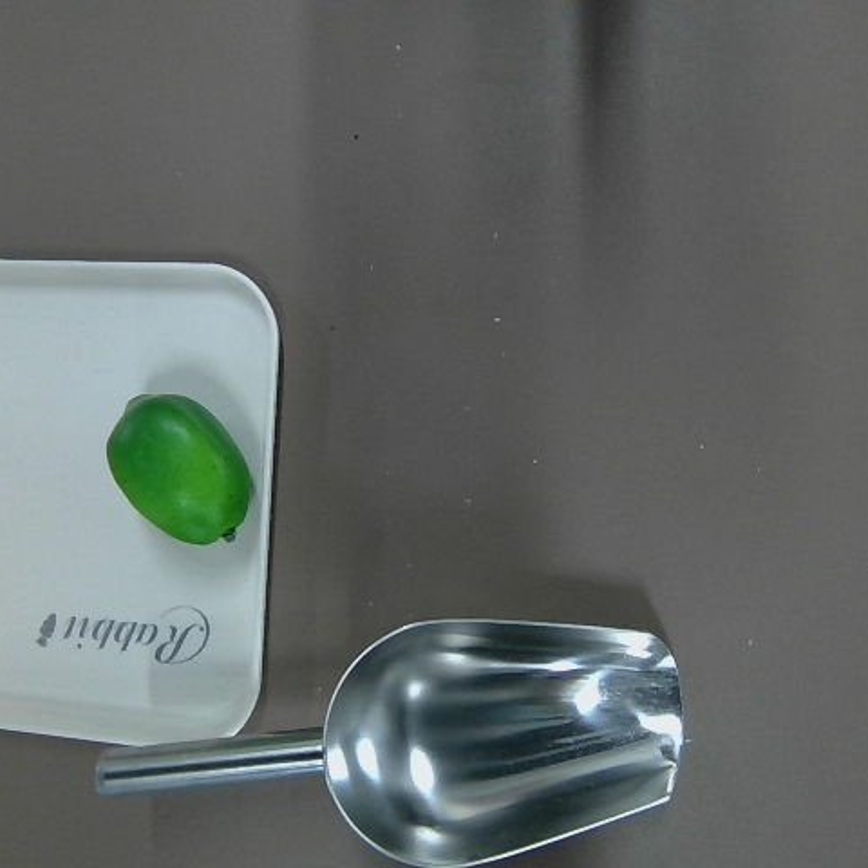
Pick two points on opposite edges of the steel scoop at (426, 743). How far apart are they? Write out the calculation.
True size ≈ 19.9 cm
Edge pixels: (198, 743), (680, 743)
Size in pixels = 680 - 198 = 482 px
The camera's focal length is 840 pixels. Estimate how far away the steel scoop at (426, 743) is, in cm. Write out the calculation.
Distance = focal length × true size / size in pixels = 840 × 19.9 / 482 = 34.7 cm
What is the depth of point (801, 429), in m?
0.34
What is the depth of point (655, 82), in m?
0.35
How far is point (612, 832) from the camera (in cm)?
35.7
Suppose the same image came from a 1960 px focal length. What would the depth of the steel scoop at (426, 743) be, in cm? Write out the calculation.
Distance = focal length × true size / size in pixels = 1960 × 19.9 / 482 = 80.9 cm
